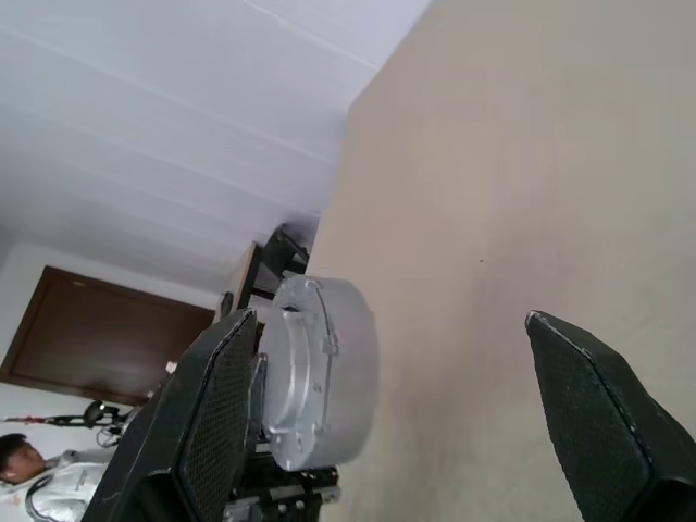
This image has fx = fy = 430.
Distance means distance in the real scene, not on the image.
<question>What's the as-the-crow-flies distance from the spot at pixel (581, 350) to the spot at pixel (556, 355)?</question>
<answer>Around 0.009 metres</answer>
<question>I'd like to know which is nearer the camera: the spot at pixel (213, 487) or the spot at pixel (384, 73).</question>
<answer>The spot at pixel (213, 487)</answer>
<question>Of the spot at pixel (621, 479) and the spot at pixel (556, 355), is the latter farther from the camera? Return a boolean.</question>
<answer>True</answer>
